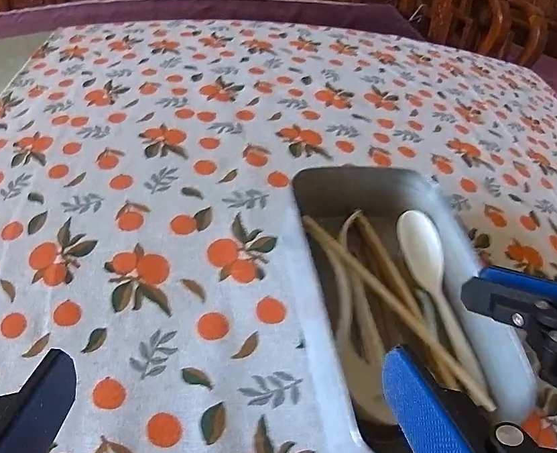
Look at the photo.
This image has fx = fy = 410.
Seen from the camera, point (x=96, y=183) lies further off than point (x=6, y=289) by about 9 cm.
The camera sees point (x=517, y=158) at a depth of 47 cm.
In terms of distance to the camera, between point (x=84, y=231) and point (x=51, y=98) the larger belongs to point (x=51, y=98).
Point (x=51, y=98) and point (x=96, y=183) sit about 19 cm from each other.
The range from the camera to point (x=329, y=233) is 33 cm.
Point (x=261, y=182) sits 36 cm from the camera.
